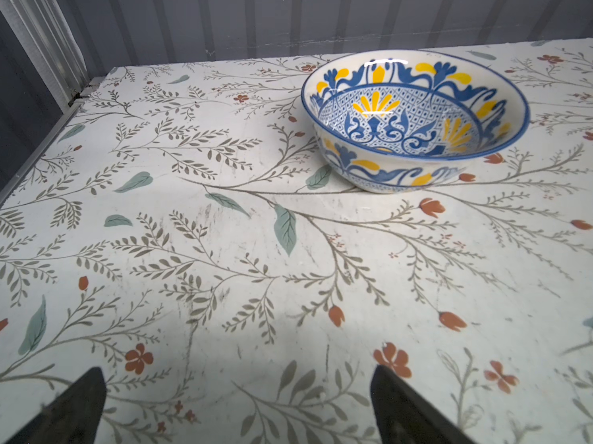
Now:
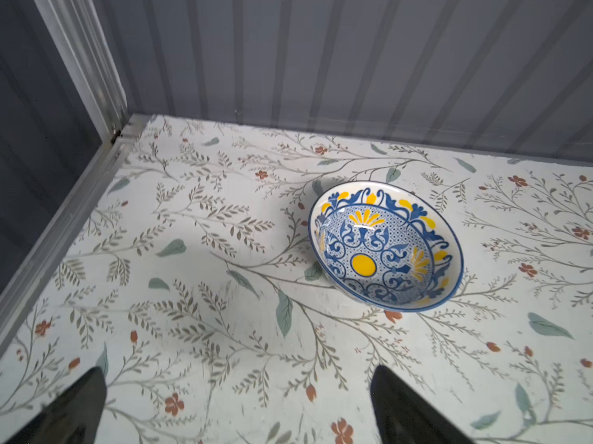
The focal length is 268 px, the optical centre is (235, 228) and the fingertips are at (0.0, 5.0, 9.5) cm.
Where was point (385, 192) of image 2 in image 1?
[396, 60]
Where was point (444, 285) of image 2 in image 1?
[504, 131]
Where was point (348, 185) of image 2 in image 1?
[347, 59]
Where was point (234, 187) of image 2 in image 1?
[209, 114]
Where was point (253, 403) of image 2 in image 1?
[254, 341]
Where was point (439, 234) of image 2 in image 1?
[480, 85]
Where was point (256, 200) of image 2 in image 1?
[237, 121]
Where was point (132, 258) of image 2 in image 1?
[84, 199]
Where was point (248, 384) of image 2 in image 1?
[244, 318]
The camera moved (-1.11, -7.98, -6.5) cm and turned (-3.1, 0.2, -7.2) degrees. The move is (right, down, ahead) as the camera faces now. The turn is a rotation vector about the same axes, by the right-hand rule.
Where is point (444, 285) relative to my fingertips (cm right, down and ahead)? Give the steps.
Same point in image 1: (504, 131)
Lens distortion: small
Without the rotation = (504, 131) rotated by (3.1, -0.2, 7.2) degrees = (518, 150)
Parallax in y = 150 − 285 = -135 px
Pixels from centre = 150 − 228 = -78 px
Depth = (focal length × move down − pixels from centre × move ahead) ÷ parallax = (268 × (-7.98) − (-78) × (-6.5)) ÷ (-135) = (-2138.64 − 507) ÷ (-135) = -2645.64 ÷ (-135) = 19.6 cm
Right of the camera ≈ 15.3 cm
Down from the camera ≈ 3.9 cm
Offset = (right, down, depth) − fingertips = (15.3, 3.9, 19.6) − (0.0, 5.0, 9.5) = (15.3, -1.1, 10.1) cm
If I closed now, would that point be between the fingertips? no
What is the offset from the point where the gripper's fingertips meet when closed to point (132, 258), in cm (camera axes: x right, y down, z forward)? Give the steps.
Same point in image 1: (84, 199)
Lens distortion: small
Without the rotation = (84, 199) rotated by (3.1, -0.2, 7.2) degrees = (87, 165)
Parallax in y = 165 − 258 = -93 px
Pixels from centre = 165 − 228 = -63 px
Depth = (focal length × move down − pixels from centre × move ahead) ÷ parallax = (268 × (-7.98) − (-63) × (-6.5)) ÷ (-93) = (-2138.64 − 409.5) ÷ (-93) = -2548.14 ÷ (-93) = 27.4 cm
Right of the camera ≈ -10.6 cm
Down from the camera ≈ 2.9 cm
Offset = (right, down, depth) − fingertips = (-10.6, 2.9, 27.4) − (0.0, 5.0, 9.5) = (-10.6, -2.1, 17.9) cm
If I closed now, would that point be between the fingertips? no
